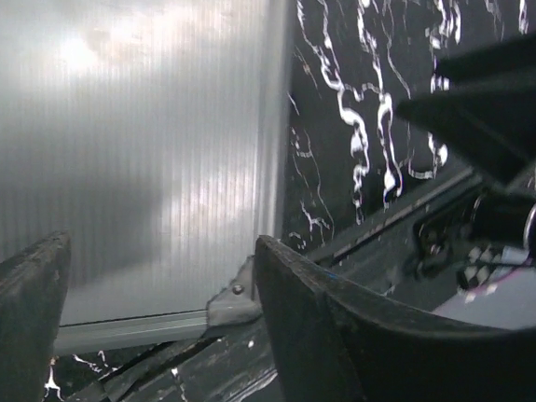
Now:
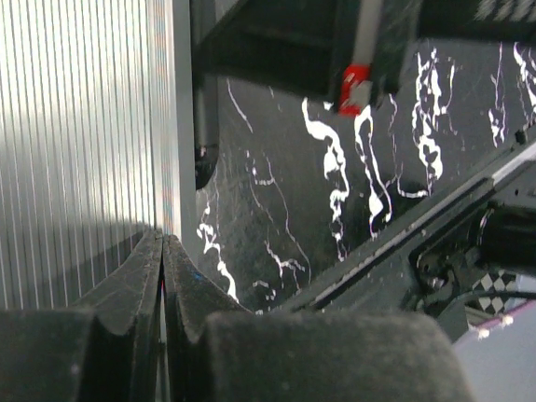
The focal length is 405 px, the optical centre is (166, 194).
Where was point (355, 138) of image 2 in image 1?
[377, 125]
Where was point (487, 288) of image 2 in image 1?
[476, 258]
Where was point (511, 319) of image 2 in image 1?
[495, 287]
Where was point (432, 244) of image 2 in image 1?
[433, 218]
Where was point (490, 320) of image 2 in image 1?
[476, 287]
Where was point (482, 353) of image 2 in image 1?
[467, 315]
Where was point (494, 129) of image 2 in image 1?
hidden
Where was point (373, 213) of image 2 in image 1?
[387, 187]
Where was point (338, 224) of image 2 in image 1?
[358, 193]
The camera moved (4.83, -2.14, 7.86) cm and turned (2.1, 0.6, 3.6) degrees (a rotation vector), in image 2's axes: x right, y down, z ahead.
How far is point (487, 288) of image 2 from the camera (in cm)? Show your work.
Match in image 1: (476, 258)
Lens distortion: too large to triangulate
Depth by eye ~ 38.7 cm
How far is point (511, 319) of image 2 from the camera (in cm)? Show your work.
Match in image 1: (495, 287)
Lens distortion: too large to triangulate
Depth by eye ~ 42.1 cm
